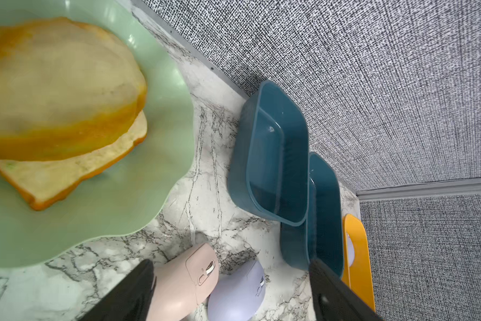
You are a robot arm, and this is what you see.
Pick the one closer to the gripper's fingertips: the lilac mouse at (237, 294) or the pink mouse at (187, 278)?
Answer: the pink mouse
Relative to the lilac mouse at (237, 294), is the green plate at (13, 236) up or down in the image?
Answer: up
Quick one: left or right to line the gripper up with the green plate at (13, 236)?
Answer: left
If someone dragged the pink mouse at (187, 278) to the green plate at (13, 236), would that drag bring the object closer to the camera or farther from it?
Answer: closer
